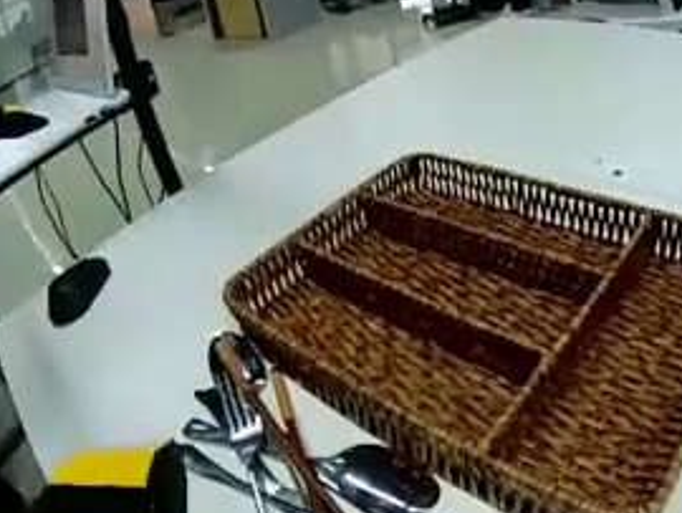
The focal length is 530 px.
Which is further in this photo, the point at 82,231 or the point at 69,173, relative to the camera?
the point at 69,173

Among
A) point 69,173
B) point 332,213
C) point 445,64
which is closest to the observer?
point 332,213

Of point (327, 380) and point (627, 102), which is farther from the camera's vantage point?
point (627, 102)

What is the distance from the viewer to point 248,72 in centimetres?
427.6

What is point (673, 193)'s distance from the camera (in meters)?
0.460

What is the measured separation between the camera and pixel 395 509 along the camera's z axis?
0.979ft

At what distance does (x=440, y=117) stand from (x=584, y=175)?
0.868 ft

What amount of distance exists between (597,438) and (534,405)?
4.7 centimetres

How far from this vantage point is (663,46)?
0.800 m

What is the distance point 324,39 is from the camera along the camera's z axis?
15.156ft

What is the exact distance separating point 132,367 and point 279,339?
0.184 metres

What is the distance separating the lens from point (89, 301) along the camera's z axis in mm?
569

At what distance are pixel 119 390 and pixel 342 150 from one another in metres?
0.427

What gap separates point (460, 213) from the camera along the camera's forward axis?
1.680 feet

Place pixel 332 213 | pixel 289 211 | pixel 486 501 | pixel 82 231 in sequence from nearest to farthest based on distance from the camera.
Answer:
pixel 486 501
pixel 332 213
pixel 289 211
pixel 82 231

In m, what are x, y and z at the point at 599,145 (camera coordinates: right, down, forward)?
(0.304, -0.133, 0.572)

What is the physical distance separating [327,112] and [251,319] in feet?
1.733

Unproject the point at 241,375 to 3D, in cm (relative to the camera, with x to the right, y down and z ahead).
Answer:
(-7.7, 8.7, 38.9)

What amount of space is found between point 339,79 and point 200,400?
3369 mm

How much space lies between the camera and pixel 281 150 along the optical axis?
2.518 ft

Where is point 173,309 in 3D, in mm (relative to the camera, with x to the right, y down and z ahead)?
(-173, 54, 526)

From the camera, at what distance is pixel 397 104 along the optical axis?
0.810m

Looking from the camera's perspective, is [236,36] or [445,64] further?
[236,36]
